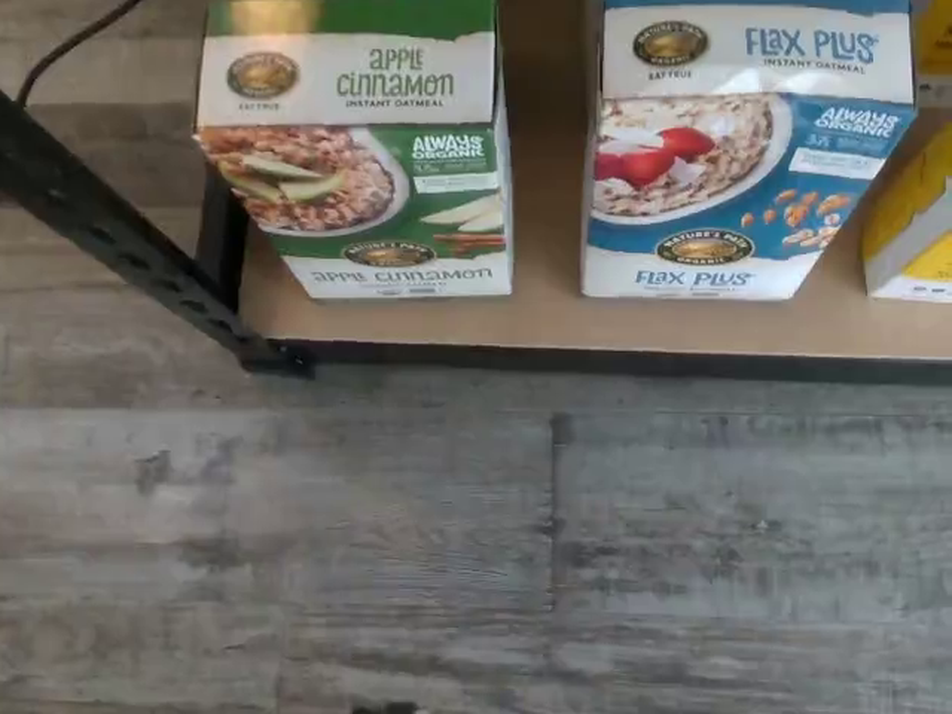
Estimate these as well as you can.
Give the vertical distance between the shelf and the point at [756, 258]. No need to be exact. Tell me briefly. It's 79 millimetres up.
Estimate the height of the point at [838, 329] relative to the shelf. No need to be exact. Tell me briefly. It's 0 millimetres up.
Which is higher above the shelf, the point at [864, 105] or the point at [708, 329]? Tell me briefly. The point at [864, 105] is higher.
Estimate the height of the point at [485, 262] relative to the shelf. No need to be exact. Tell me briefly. It's 67 millimetres up.
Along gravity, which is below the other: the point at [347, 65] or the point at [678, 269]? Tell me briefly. The point at [678, 269] is lower.
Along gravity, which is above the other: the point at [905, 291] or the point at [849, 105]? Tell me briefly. The point at [849, 105] is higher.
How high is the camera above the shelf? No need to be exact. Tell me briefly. The camera is at 529 millimetres.
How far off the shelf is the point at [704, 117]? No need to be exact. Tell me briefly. It's 192 millimetres up.
